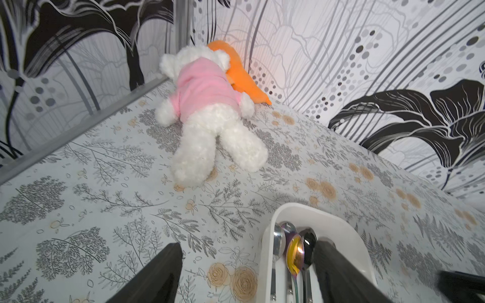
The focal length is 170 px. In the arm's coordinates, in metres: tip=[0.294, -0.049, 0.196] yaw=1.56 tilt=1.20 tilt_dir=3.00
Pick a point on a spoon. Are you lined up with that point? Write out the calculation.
Spoon: at (278, 235)
Going straight down, the gripper lands at: (201, 283)
Error right in the image ≈ 0.107 m
Error up in the image ≈ 0.060 m
Image right, in the arm's axes = (cos(yaw), sin(yaw)) = (cos(1.56), sin(1.56)) = (0.011, 1.000)
Image up, in the arm's axes = (-sin(yaw), cos(yaw)) = (-1.000, 0.011)
Move = error right × image right + error up × image up = 0.107 × (0.011, 1.000) + 0.060 × (-1.000, 0.011) = (-0.059, 0.108) m
Target = tip + move = (0.294, -0.049) + (-0.059, 0.108) = (0.235, 0.059) m
Distance to move = √((-0.059)² + 0.108²) = 0.123 m
Lined up (within 0.02 m)? 0.123 ≥ 0.02, so no
